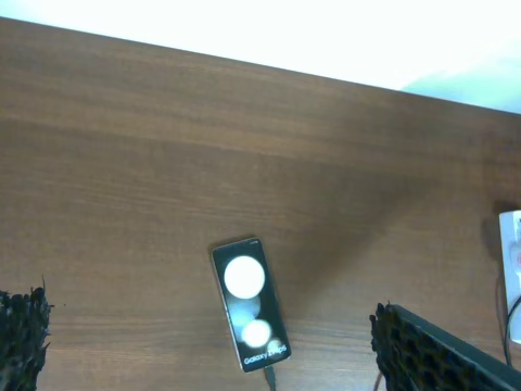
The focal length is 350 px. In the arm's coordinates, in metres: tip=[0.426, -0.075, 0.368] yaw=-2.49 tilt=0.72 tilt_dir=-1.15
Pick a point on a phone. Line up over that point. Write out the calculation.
Phone: pixel (246, 287)
Spot straight below the gripper: (158, 290)
Error right in the image ≈ 0.117 m
Error up in the image ≈ 0.006 m
Image right, in the arm's axes = (cos(yaw), sin(yaw)) = (cos(-2.49), sin(-2.49)) = (-0.795, -0.606)
Image up, in the arm's axes = (-sin(yaw), cos(yaw)) = (0.606, -0.795)
Move = error right × image right + error up × image up = 0.117 × (-0.795, -0.606) + 0.006 × (0.606, -0.795) = (-0.089, -0.076) m
New position = tip + move = (0.426, -0.075) + (-0.089, -0.076) = (0.337, -0.151) m
Distance to move = √((-0.089)² + (-0.076)²) = 0.117 m
Already lined up (within 0.02 m)? 0.117 ≥ 0.02, so no
